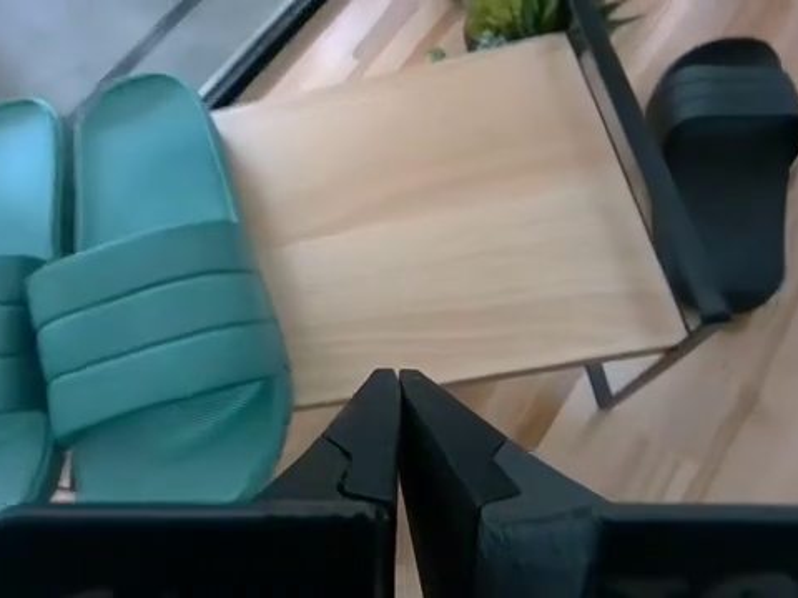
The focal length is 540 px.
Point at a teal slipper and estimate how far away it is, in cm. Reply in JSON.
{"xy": [162, 349], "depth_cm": 22.5}
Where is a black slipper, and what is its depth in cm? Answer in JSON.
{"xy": [727, 110], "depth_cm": 37.6}
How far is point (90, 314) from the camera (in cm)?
23.0
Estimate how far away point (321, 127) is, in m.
0.322
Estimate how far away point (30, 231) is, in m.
0.284
